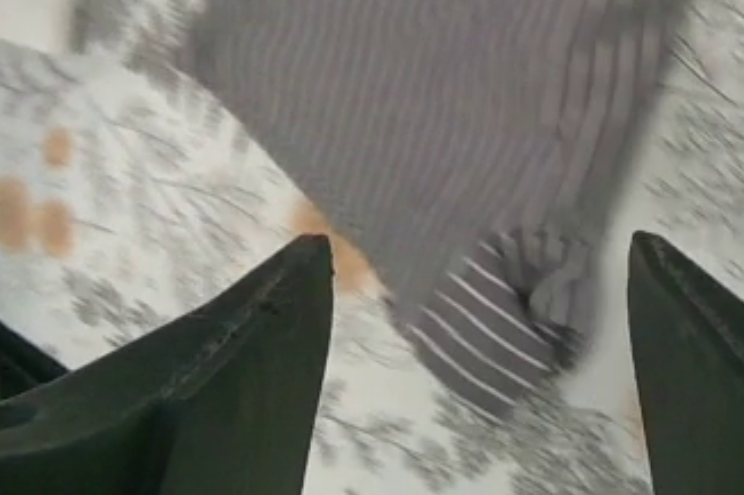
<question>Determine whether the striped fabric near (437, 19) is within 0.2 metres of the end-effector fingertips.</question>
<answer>Yes.</answer>
